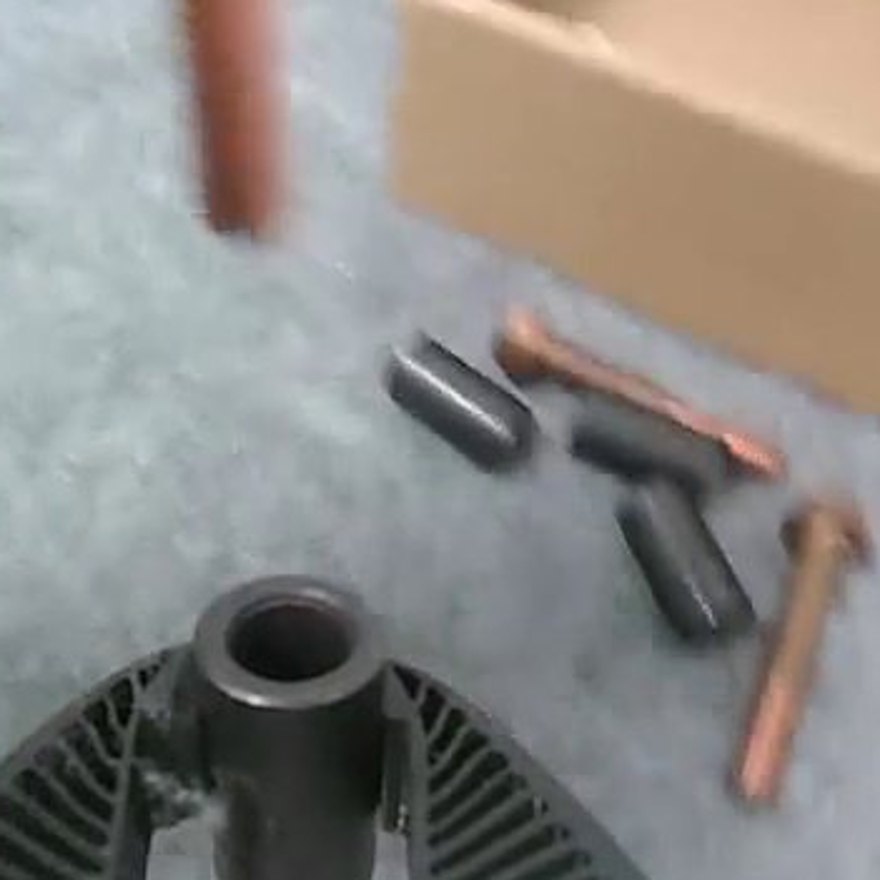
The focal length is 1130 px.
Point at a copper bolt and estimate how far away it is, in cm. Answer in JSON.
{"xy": [823, 532], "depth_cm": 25.9}
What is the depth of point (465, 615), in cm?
25.8
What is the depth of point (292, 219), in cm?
31.9
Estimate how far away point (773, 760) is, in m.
0.24
